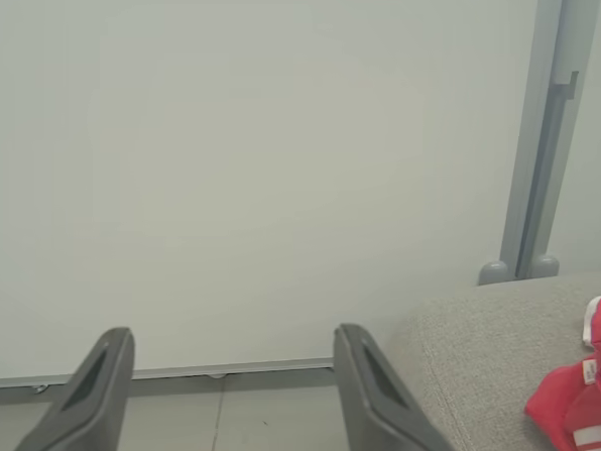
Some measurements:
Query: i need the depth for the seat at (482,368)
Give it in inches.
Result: 15.4
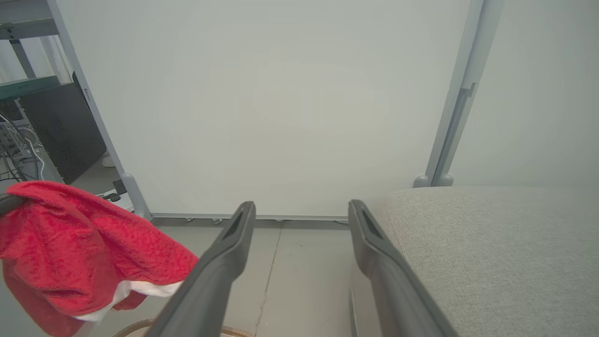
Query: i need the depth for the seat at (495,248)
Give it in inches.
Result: 10.6
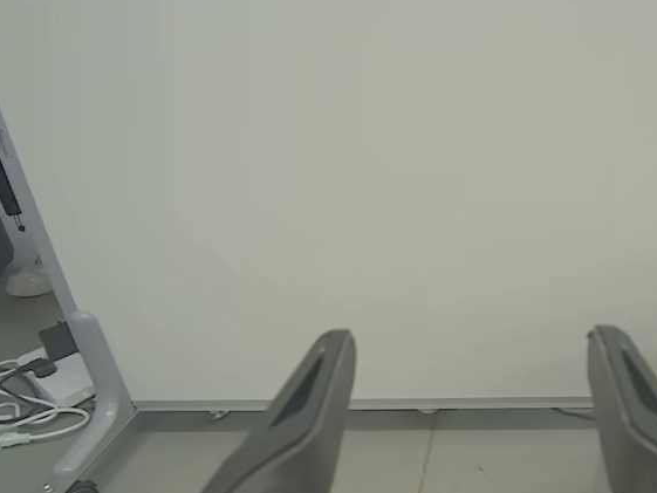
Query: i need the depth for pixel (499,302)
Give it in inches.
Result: 29.3
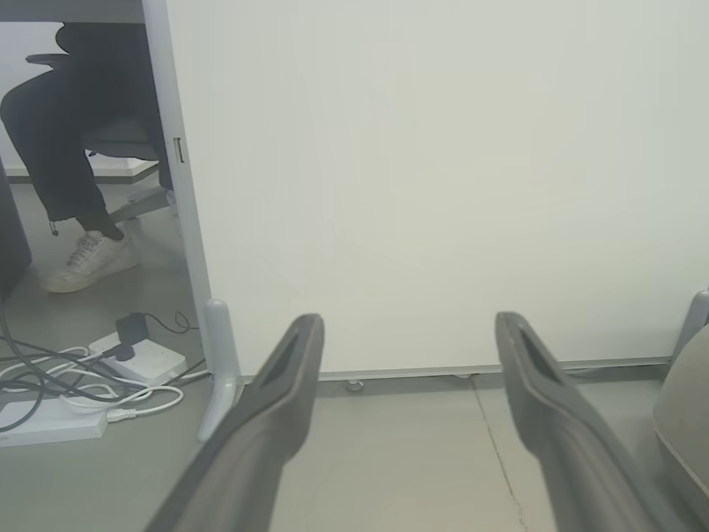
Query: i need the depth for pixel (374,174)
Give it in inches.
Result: 25.5
